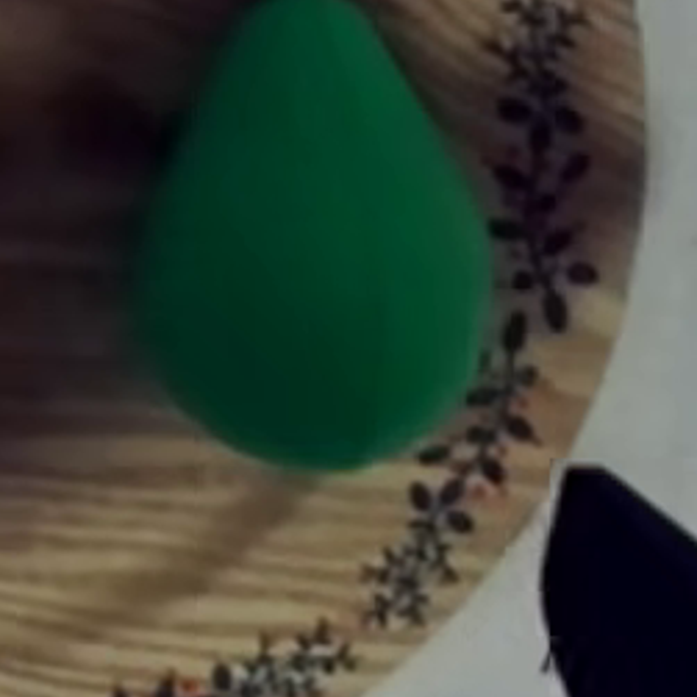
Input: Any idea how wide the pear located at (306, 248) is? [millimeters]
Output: Maybe 58 mm.
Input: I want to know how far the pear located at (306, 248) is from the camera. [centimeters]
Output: Somewhere near 16.6 cm.
